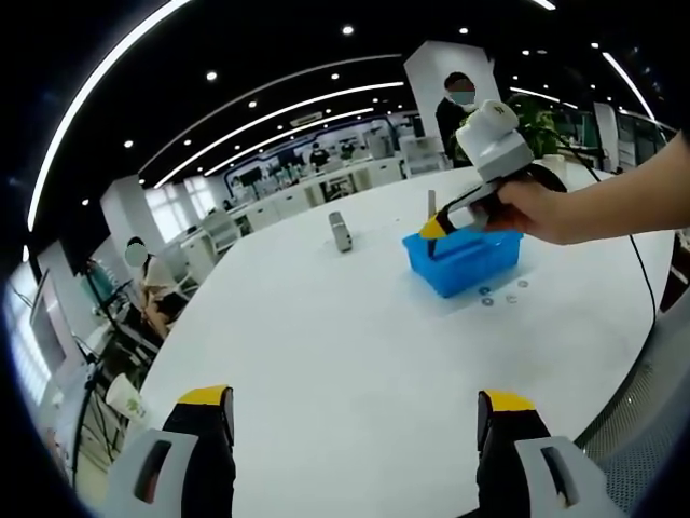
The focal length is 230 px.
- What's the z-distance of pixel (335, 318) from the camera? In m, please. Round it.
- 0.33 m.
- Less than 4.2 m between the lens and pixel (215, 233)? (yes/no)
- Yes.
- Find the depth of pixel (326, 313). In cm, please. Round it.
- 34 cm.
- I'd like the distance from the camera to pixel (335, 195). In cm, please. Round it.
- 480 cm.
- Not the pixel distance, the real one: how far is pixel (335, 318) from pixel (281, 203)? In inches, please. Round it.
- 100 in.
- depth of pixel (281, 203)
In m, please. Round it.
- 2.51 m.
